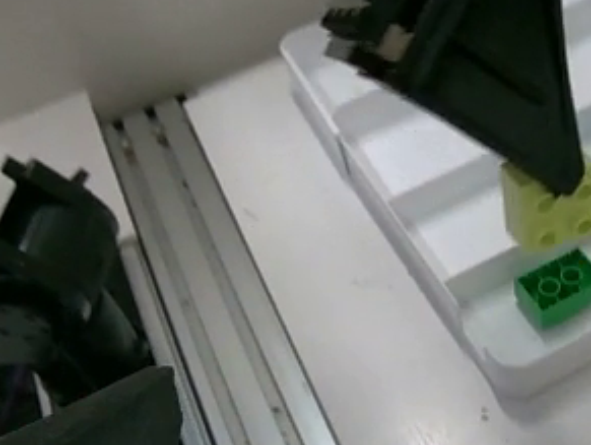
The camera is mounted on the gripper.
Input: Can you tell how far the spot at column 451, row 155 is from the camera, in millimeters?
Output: 588
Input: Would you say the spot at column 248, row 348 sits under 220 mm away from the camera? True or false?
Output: false
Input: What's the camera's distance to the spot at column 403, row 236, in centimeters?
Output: 52.6
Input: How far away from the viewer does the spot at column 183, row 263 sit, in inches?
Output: 23.5
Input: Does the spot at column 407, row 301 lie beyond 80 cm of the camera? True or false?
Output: false
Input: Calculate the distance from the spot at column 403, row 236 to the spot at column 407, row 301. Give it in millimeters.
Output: 43
